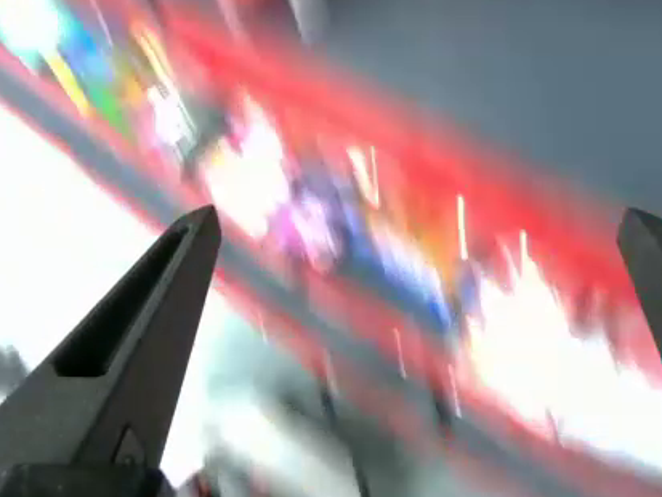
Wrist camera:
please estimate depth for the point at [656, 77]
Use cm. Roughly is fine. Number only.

24

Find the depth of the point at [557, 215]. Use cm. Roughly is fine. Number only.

23

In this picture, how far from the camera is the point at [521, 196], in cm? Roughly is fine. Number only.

24

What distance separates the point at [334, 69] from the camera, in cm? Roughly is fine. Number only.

28

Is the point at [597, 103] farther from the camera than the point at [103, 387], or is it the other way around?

point at [597, 103]

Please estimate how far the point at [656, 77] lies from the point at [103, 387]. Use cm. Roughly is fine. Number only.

27

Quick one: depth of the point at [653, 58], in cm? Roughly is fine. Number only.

25

